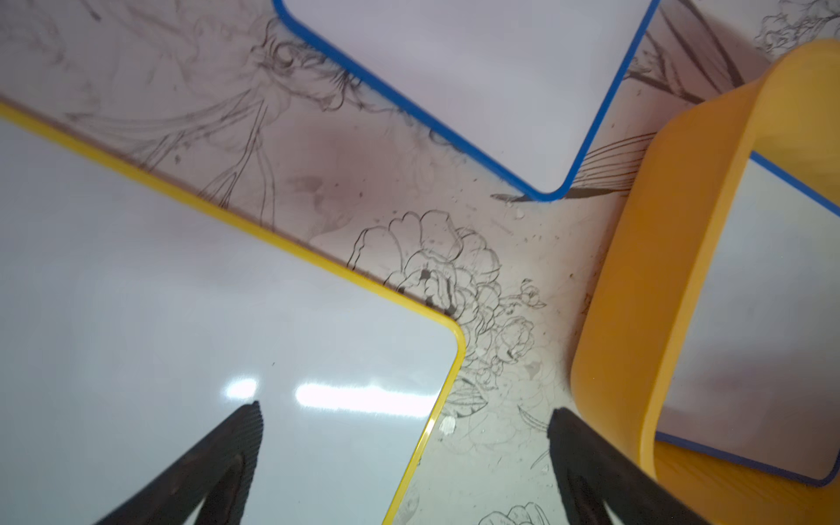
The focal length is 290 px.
**Would the left arm have the shorter reach to the blue-edged whiteboard at <750, 409>, if arms stood at the photo's left and right edges?**
no

**Suppose the picture is shown in a mirror. Does the yellow tray at <680, 179> then appear on the left?**
yes

